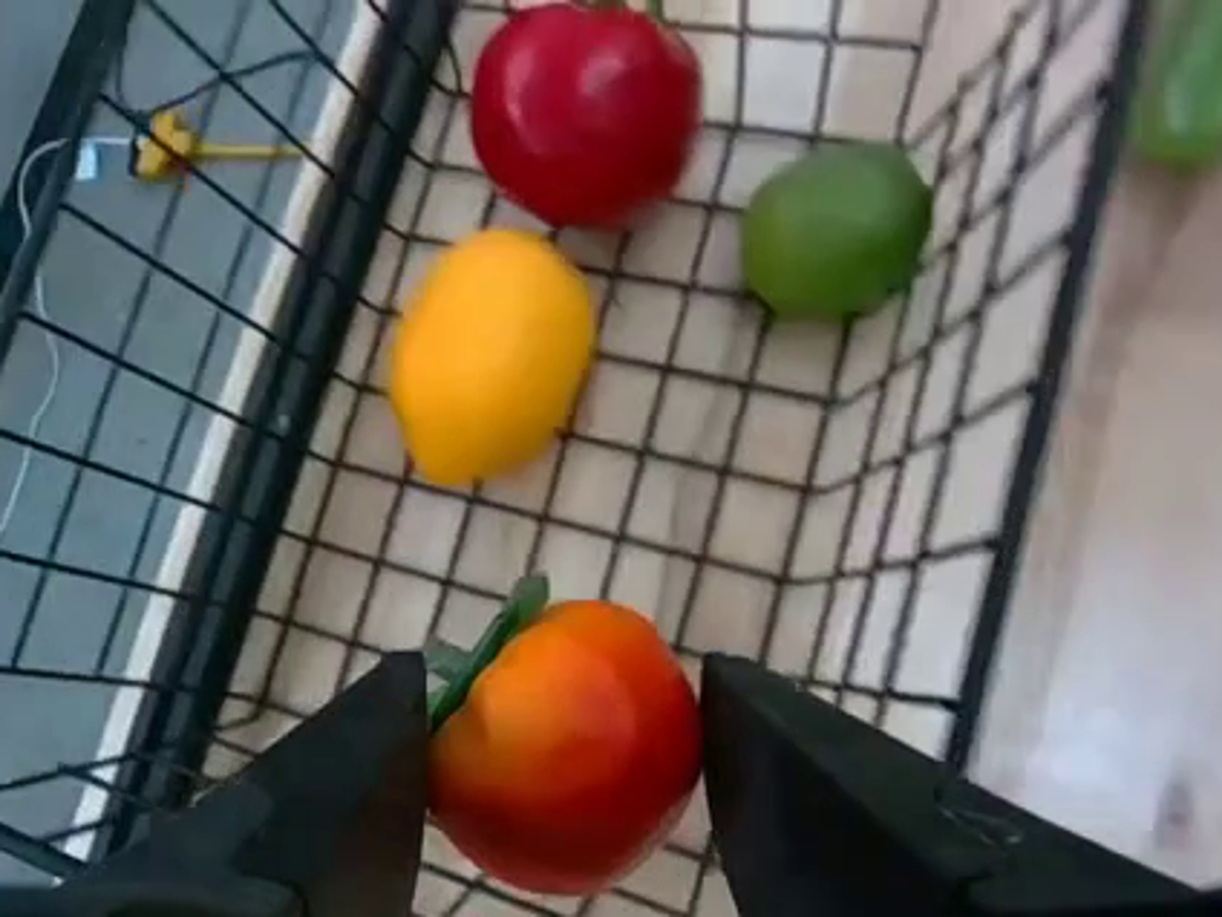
Let's figure out how wide the yellow-orange fruit at x=488, y=353 is.
(A) 5.9 centimeters (B) 9.4 centimeters
Answer: A
Jaw opening for the small red-orange tomato at x=566, y=739 in centimeters?
Answer: 2.8 centimeters
camera to the small red-orange tomato at x=566, y=739 distance pls
(A) 6.1 centimeters (B) 16.6 centimeters (C) 10.1 centimeters (D) 3.7 centimeters
Answer: C
